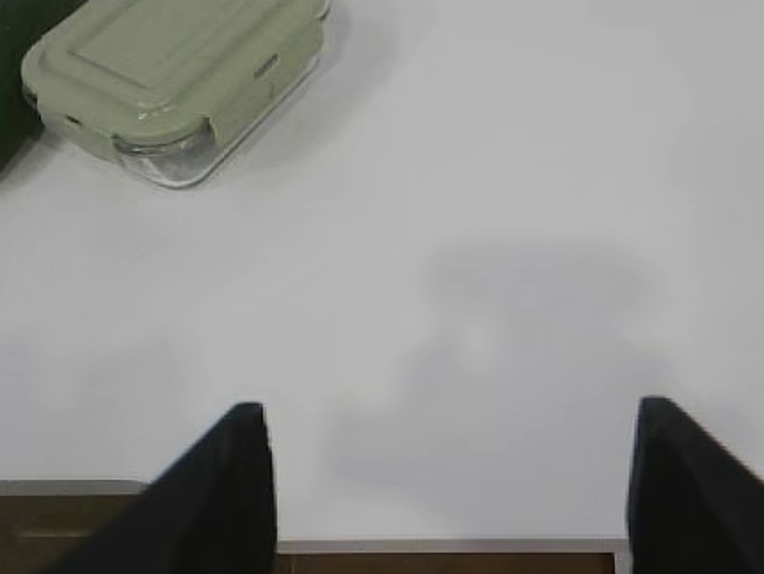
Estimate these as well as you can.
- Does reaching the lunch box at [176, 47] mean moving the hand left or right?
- From what I can see, left.
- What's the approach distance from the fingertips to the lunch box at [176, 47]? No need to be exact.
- Estimated 32 centimetres.
